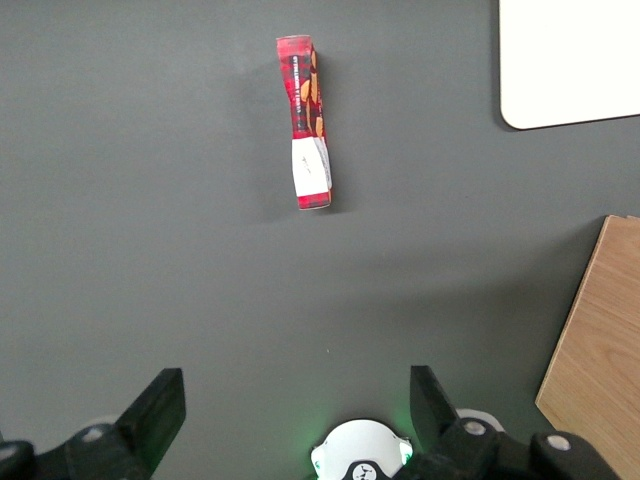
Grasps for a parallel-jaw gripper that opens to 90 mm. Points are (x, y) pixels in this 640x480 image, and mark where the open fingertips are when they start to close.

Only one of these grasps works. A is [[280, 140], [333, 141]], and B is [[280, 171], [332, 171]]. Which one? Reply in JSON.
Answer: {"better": "A", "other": "off_balance"}

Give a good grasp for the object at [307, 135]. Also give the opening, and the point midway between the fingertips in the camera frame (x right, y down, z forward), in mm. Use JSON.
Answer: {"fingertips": [[286, 129], [320, 125]], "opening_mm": 45, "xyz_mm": [-25, -153, 504]}

